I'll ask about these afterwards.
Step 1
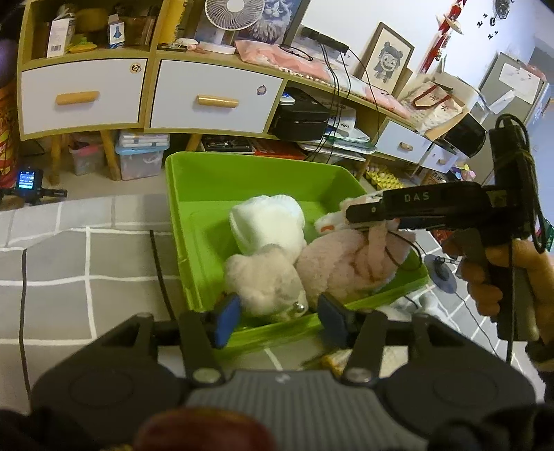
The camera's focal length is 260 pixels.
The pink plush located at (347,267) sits 0.22 m from the camera.
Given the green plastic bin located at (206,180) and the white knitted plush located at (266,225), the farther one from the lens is the green plastic bin.
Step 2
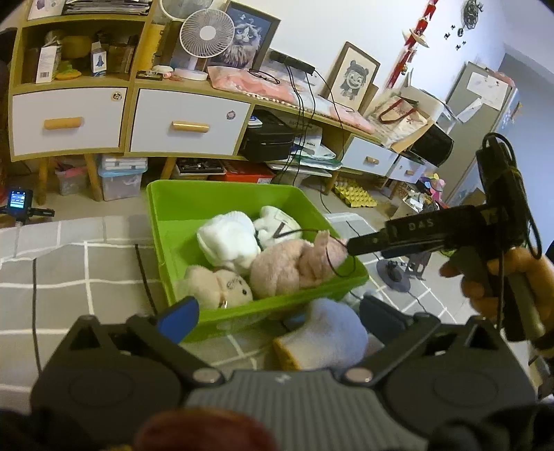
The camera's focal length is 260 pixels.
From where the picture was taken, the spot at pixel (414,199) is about 1.47 m away.
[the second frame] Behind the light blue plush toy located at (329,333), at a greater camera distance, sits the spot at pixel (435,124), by 1.02 m.
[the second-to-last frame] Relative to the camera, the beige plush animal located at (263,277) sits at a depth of 0.18 m.
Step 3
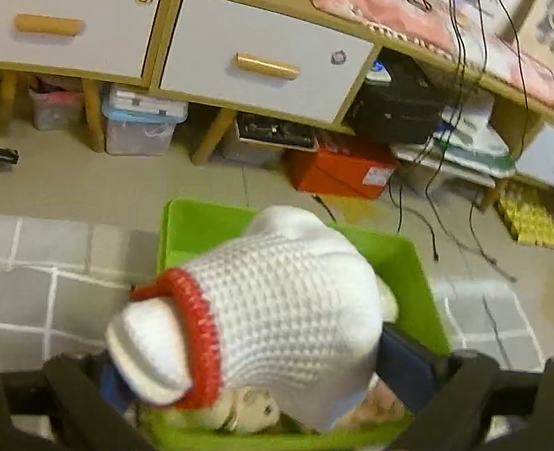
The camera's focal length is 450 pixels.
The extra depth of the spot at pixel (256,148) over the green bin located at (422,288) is 0.59 m.
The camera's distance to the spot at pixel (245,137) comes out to 0.91 m.
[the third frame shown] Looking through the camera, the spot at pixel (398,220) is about 1.12 m away.
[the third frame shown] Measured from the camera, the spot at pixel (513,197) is 1.39 m away.
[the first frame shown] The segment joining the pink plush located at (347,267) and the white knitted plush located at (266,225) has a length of 0.08 m.
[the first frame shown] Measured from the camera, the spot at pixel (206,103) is 0.62 m away.
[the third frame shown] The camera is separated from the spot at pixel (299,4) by 0.73 m.
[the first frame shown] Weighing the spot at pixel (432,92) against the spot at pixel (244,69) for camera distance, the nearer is the spot at pixel (244,69).
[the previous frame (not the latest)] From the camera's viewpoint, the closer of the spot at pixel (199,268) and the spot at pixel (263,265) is the spot at pixel (199,268).
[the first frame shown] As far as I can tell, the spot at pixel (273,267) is 0.18 m from the camera.
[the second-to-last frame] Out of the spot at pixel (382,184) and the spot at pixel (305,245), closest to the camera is the spot at pixel (305,245).
